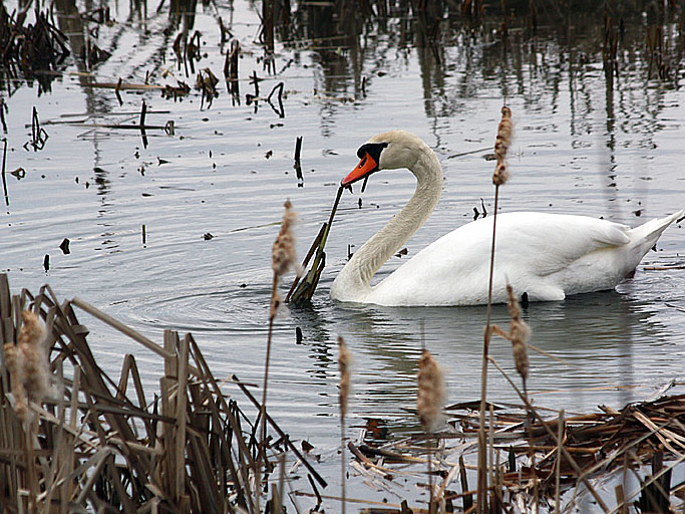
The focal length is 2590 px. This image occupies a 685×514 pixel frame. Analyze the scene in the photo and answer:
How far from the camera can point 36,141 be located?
718 inches

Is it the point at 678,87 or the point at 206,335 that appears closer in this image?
the point at 206,335

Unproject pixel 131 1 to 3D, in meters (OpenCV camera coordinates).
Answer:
(-2.38, -2.88, 29.21)

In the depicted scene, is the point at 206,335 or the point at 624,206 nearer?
the point at 206,335

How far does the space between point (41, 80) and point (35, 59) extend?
2.27 feet

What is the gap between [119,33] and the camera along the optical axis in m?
26.1

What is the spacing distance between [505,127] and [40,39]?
17.8m

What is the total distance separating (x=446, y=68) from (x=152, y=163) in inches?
215

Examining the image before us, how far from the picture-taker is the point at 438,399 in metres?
4.94

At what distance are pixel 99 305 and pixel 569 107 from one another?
7718 mm

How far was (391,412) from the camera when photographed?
9.67 metres

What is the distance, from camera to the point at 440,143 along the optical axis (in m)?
17.8

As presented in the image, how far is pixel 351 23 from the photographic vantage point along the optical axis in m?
26.3

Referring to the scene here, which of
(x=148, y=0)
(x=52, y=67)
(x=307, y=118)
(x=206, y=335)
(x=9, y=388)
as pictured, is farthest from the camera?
(x=148, y=0)

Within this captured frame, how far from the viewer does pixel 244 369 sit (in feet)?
35.4

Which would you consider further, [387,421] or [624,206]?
[624,206]

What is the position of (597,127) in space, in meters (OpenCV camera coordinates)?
(1.79, -0.91, 18.16)

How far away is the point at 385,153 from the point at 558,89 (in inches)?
259

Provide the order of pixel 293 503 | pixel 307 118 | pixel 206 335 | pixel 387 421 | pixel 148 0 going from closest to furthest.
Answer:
pixel 293 503 < pixel 387 421 < pixel 206 335 < pixel 307 118 < pixel 148 0

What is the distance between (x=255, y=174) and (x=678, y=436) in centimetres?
947

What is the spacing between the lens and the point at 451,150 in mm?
17503

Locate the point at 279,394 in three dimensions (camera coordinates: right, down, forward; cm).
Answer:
(-25, 54, 1023)

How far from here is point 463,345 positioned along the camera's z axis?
37.8 feet
